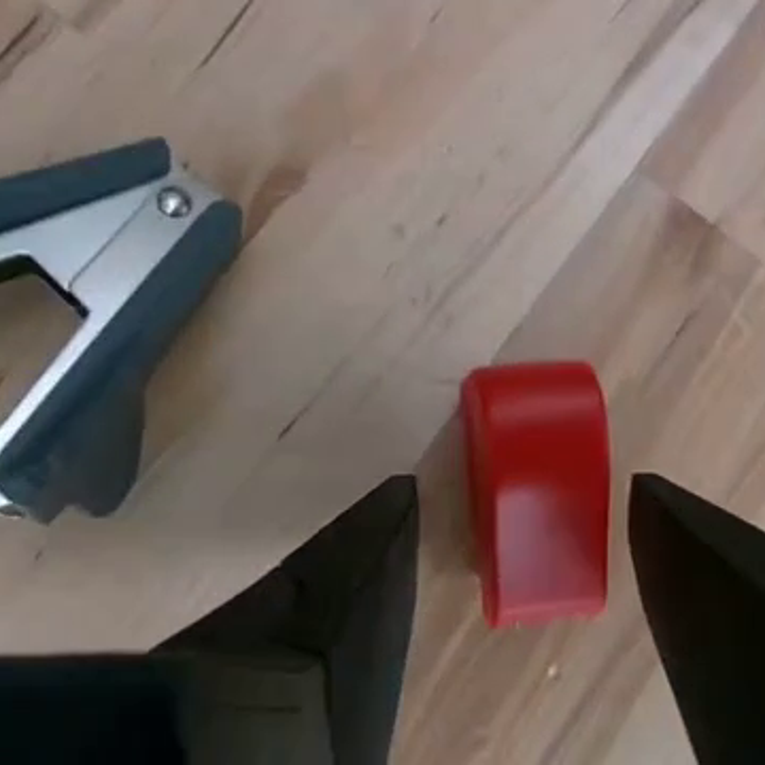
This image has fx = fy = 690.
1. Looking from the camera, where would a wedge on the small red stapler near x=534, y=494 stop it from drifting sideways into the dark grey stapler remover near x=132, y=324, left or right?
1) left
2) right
1
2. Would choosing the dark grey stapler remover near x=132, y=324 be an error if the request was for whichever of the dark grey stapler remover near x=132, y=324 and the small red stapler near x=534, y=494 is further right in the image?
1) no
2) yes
2
